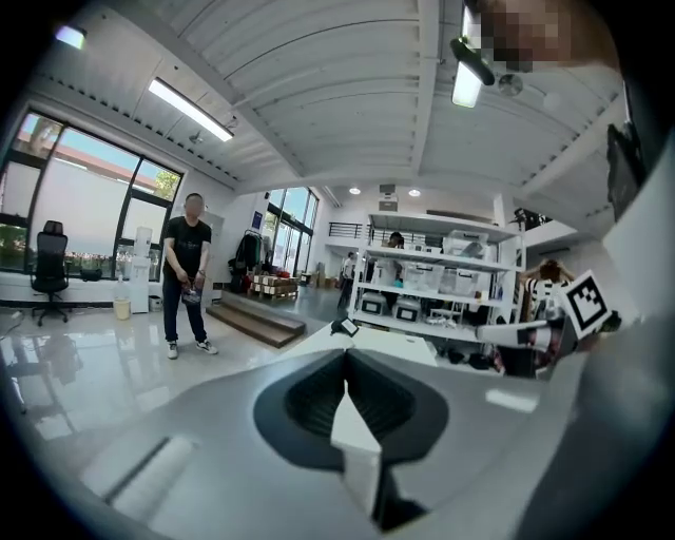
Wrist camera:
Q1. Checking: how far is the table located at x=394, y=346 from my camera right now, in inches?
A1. Around 29.6 in

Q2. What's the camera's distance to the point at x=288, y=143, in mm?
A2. Around 1970 mm

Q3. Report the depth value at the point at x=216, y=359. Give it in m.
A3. Around 1.288 m

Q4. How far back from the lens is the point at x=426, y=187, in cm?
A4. Around 216.8 cm

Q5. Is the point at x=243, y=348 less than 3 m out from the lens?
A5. Yes

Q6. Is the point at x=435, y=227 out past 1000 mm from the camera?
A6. Yes

